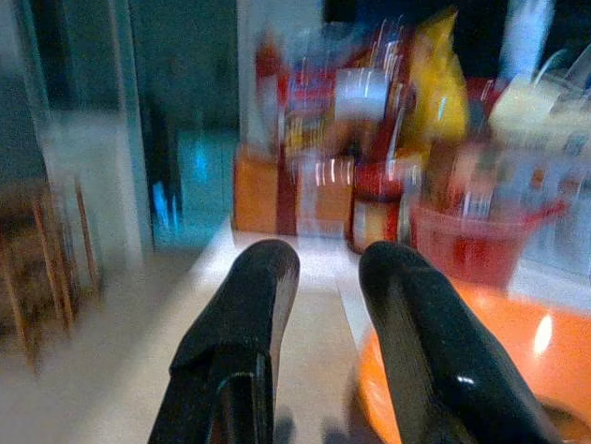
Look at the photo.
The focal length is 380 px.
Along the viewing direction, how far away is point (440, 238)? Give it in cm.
Its depth is about 38.4cm.

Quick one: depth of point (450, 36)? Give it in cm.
Close to 45.9cm.

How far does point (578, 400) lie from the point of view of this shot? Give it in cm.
22.4cm.

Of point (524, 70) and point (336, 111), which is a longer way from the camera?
Point (524, 70), it's more distant.

